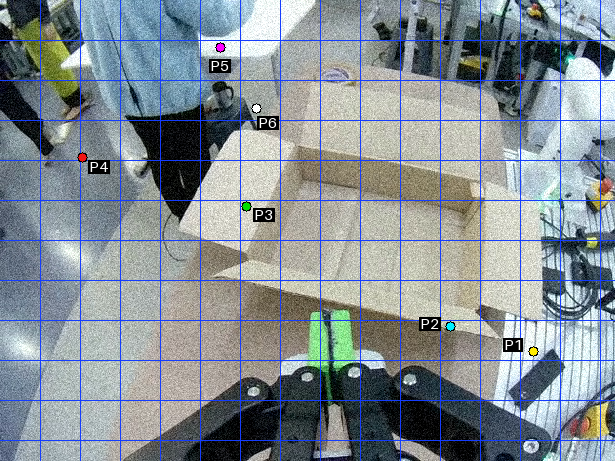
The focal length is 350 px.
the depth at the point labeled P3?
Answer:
roughly 55.9 cm
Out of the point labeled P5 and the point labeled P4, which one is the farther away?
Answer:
the point labeled P4
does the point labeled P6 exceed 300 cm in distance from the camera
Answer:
no
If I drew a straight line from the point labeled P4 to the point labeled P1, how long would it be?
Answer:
roughly 276.0 cm
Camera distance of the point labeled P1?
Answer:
roughly 62.9 cm
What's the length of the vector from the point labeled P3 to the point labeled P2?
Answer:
roughly 36.0 cm
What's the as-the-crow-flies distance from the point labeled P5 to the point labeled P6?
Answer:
roughly 115.9 cm
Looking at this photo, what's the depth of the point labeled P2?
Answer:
roughly 35.0 cm
